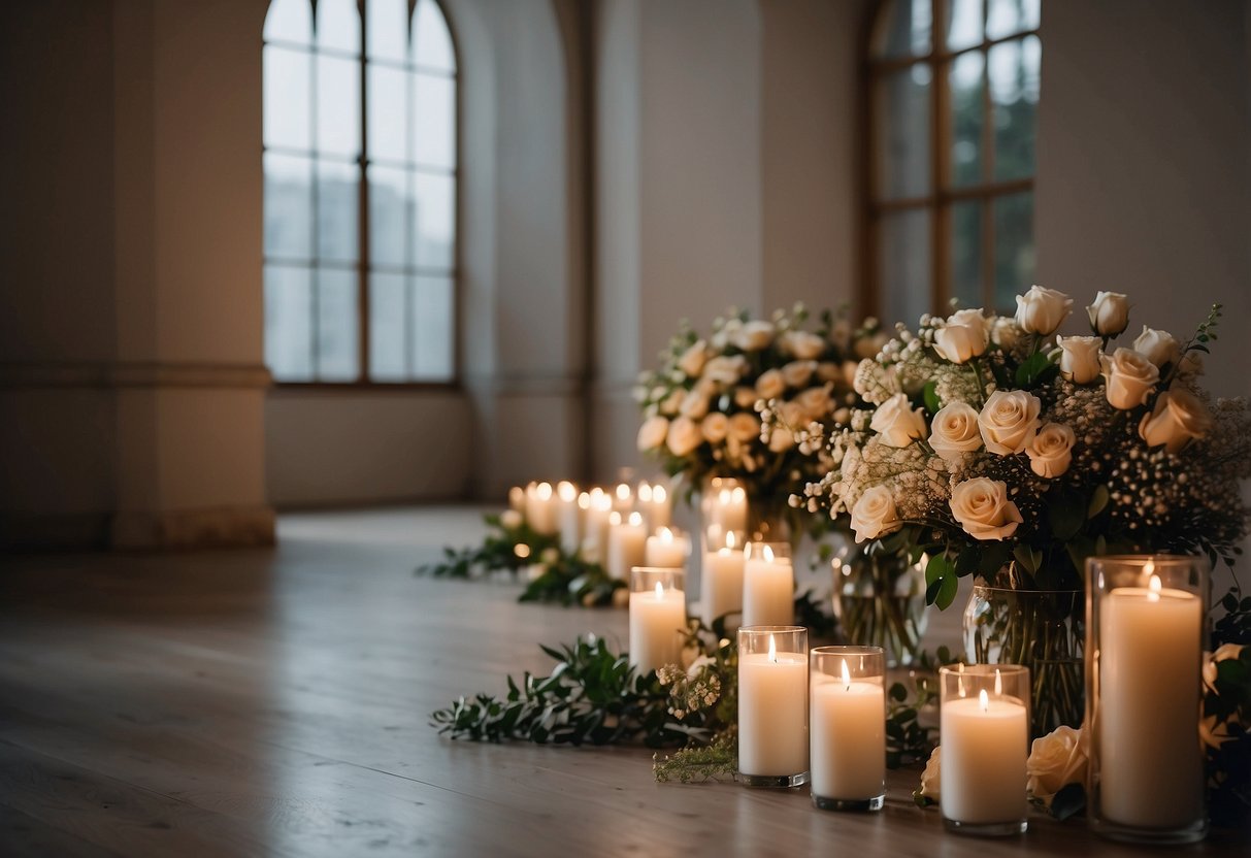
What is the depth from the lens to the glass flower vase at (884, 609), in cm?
342.8
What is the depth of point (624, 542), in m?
4.773
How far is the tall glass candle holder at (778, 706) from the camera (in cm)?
230.7
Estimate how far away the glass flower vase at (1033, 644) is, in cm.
231.6
